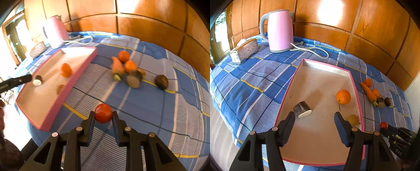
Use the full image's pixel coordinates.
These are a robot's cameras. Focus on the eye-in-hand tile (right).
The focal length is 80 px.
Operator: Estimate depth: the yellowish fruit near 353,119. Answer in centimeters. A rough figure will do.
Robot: 17 centimetres
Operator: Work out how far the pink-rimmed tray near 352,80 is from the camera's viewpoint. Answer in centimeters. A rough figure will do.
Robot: 26 centimetres
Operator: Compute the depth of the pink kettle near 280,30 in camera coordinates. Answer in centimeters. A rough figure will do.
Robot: 28 centimetres
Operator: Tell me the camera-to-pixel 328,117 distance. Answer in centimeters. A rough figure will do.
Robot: 19 centimetres
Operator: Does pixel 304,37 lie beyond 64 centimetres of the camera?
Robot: Nope
